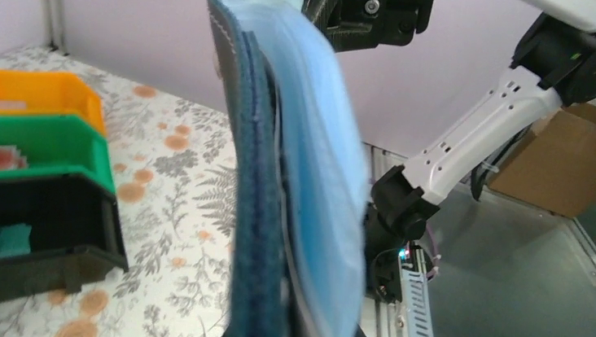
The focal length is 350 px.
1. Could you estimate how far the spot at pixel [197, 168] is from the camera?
0.607 meters
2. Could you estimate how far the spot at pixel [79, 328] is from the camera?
0.368 meters
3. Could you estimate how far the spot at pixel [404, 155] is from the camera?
0.851 meters
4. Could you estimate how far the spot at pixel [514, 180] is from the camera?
0.827 meters
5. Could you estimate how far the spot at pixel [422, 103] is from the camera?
0.767 meters
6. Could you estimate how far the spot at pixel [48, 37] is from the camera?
0.763 meters
